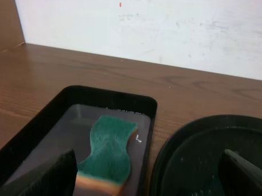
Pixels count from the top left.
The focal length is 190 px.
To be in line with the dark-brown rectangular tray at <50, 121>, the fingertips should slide 6.8 inches left.
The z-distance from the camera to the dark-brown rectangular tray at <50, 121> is 12.8 inches.
